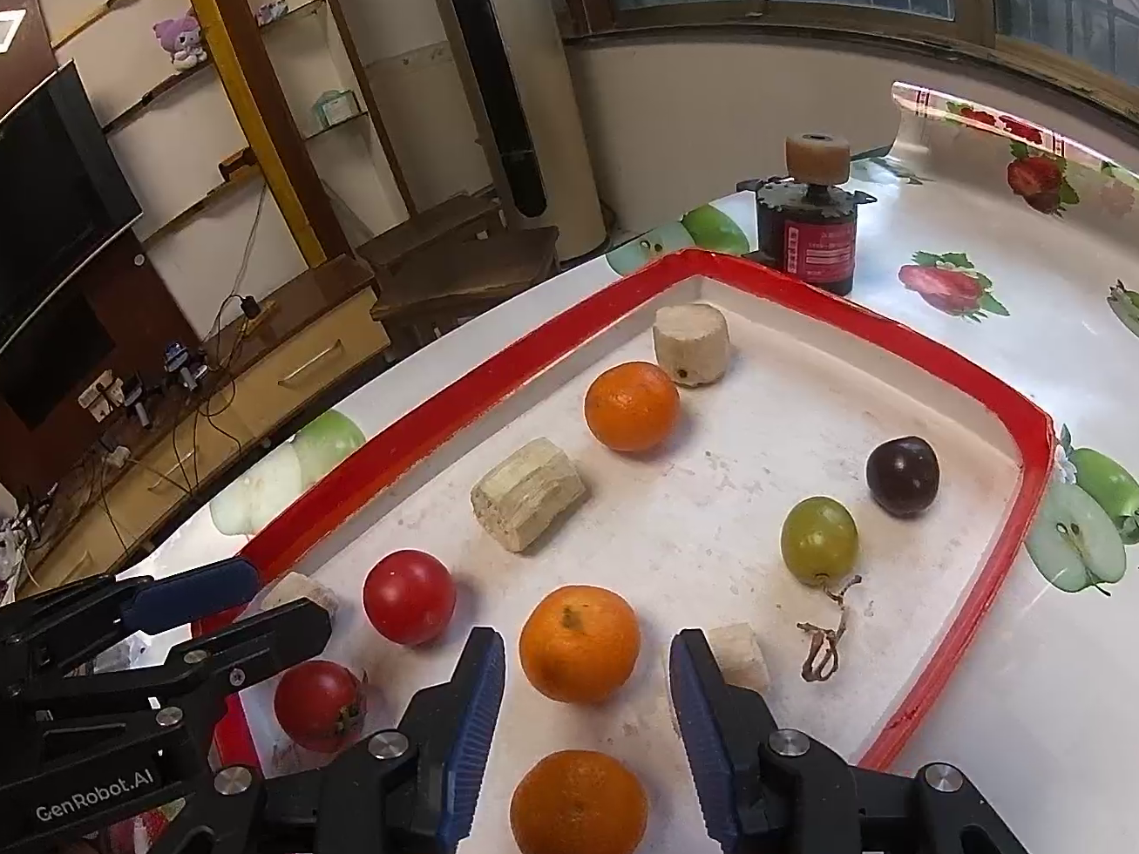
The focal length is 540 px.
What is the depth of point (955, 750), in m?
0.12
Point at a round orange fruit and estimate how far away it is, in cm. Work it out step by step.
Pixel: (629, 403)
Endpoints: (584, 406), (679, 406)
Size in the image = 679 - 584 = 95 px
Actual size ≈ 3.6 cm
Depth = focal length · actual size / size in the image = 540 · 3.6 / 95 = 20.5 cm
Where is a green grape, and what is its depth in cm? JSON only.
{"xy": [818, 532], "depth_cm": 15.1}
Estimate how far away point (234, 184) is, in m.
1.29
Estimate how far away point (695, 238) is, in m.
0.29
